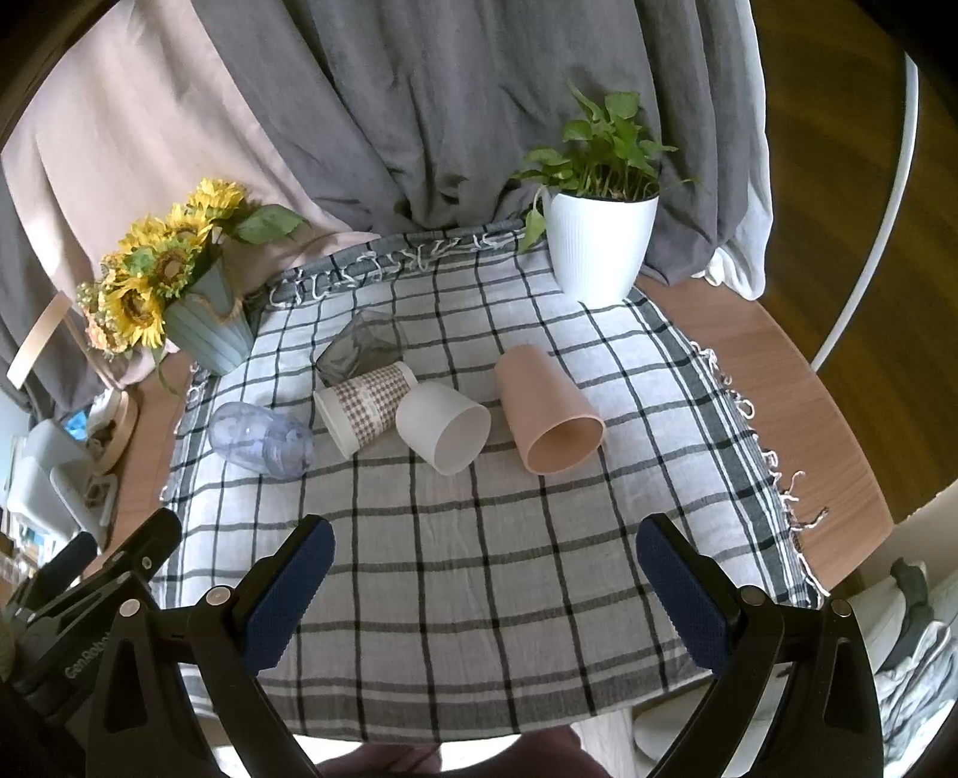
Sorting the white potted plant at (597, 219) and the frosted cup at (554, 422) by pixel row counted from the top, smallest first, which ends up first in the list: the frosted cup at (554, 422) or the white potted plant?
The white potted plant.
Trimming the picture from its left side, which would disappear sooner: the white potted plant or the white cup at (447, 428)?
The white cup.
Suppose wrapping paper unrolled sideways across the frame reached the white potted plant first and the white cup at (447, 428) second. Which edge, right or left, did it start at?
Right.
Scrolling through this picture from its lower end, which of the white cup at (447, 428) or the white potted plant do you come across first?
The white cup.
